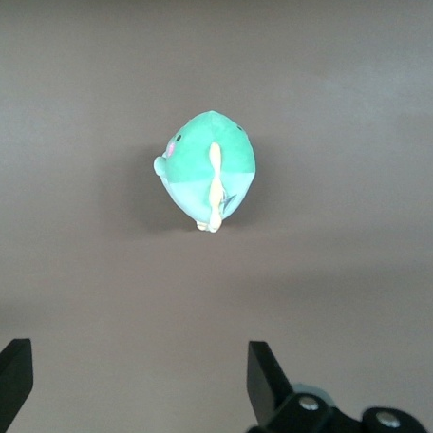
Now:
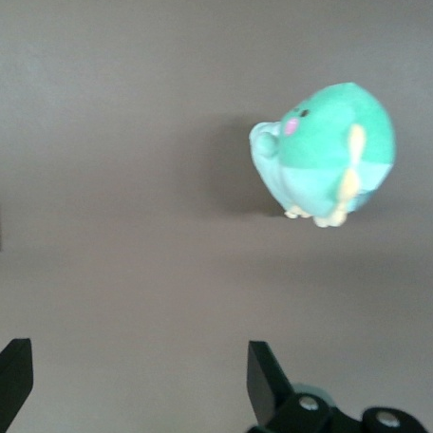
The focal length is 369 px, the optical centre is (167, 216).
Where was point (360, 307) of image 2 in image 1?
[278, 306]
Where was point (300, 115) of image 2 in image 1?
[176, 139]
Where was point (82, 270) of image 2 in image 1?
[24, 295]
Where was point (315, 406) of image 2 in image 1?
on the gripper
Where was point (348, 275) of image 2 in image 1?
[263, 278]
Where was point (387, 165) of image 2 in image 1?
[250, 174]
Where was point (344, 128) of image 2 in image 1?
[206, 147]
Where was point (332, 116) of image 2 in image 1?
[197, 138]
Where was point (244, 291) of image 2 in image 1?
[173, 301]
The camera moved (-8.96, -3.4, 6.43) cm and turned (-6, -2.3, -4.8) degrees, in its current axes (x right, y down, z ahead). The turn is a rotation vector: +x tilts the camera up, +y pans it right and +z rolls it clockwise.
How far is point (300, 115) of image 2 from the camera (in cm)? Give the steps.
Match in image 1: (176, 139)
Lens distortion: small
Without the rotation = (176, 139) rotated by (6, 2.3, 4.8) degrees = (200, 99)
Shift in x = 200 - 300 = -100 px
Pixels from centre = 200 - 167 = 33 px
Depth = (focal length · move right - pixels from centre · move ahead) / shift = (369 · (-8.96) - 33 · 6.43) / (-100) = (-3306.24 - 212.19) / (-100) = -3518.43 / (-100) = 35.2 cm
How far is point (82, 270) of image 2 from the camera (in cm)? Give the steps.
Match in image 1: (24, 295)
Lens distortion: small
Without the rotation = (24, 295) rotated by (6, 2.3, 4.8) degrees = (38, 243)
Shift in x = 38 - 82 = -44 px
Pixels from centre = 38 - 167 = -129 px
Depth = (focal length · move right - pixels from centre · move ahead) / shift = (369 · (-8.96) - (-129) · 6.43) / (-44) = (-3306.24 - (-829.47)) / (-44) = -2476.77 / (-44) = 56.3 cm
